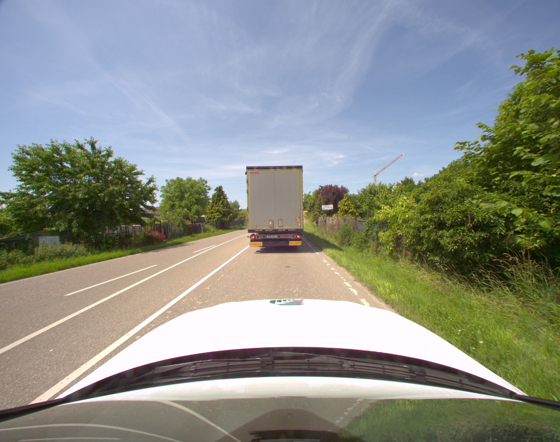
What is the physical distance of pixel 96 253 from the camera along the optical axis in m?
10.9

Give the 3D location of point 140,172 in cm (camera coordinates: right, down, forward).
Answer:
(-957, -311, 1396)

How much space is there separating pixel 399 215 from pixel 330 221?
32.6 ft

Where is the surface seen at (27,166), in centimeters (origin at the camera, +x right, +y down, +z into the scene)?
(-1308, -267, 1069)

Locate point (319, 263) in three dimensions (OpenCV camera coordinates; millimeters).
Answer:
(1203, 1492, 7166)

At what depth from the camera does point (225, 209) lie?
35.0 metres

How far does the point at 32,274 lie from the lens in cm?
706

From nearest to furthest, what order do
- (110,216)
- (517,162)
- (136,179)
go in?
1. (517,162)
2. (110,216)
3. (136,179)

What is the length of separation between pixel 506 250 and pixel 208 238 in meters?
20.4

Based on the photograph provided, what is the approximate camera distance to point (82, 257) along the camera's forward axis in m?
9.22

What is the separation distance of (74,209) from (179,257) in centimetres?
838

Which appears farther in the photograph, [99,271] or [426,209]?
[99,271]

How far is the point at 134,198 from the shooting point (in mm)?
13824

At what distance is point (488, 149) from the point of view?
4539mm

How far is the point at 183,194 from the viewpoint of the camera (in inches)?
1908

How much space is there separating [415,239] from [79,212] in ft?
53.9

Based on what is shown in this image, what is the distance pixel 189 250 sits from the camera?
11.6 m

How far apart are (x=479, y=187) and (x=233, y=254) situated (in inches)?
331

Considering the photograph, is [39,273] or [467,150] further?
[39,273]

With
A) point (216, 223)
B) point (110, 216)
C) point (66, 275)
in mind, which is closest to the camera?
point (66, 275)

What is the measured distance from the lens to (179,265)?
7.33 metres

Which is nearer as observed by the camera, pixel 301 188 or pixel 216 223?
pixel 301 188

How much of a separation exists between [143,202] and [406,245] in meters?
17.1
